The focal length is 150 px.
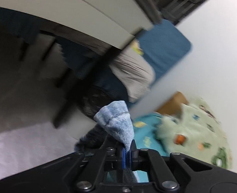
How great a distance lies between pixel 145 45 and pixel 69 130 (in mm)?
788

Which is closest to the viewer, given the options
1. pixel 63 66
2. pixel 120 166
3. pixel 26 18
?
pixel 120 166

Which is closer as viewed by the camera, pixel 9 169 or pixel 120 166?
pixel 120 166

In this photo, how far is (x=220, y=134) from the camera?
2.148 feet

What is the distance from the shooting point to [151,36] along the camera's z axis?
1.009 metres

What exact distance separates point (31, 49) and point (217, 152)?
57.64 inches

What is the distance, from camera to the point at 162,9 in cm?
113.2

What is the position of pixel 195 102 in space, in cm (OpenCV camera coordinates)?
(52.4, 3.3, 89.5)

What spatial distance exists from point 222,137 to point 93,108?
73.5cm

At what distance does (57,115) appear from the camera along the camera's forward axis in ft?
2.315

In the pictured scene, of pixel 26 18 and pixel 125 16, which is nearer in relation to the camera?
pixel 125 16

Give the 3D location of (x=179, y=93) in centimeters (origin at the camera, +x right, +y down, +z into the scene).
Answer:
(45.1, -2.6, 101.6)

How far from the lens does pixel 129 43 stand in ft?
1.672

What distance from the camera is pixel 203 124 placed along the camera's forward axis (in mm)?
663

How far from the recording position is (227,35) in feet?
2.734

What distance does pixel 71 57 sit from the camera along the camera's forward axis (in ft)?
2.744

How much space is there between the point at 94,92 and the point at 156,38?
61.8cm

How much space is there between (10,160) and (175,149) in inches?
27.42

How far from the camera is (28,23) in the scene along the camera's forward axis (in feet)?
2.083

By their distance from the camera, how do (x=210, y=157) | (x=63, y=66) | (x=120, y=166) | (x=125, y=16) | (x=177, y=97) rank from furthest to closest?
(x=63, y=66) → (x=177, y=97) → (x=210, y=157) → (x=125, y=16) → (x=120, y=166)

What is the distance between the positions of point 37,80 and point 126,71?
60.0cm

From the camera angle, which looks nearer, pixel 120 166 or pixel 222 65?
pixel 120 166

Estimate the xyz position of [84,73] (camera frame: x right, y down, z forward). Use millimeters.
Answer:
(-206, -139, 857)
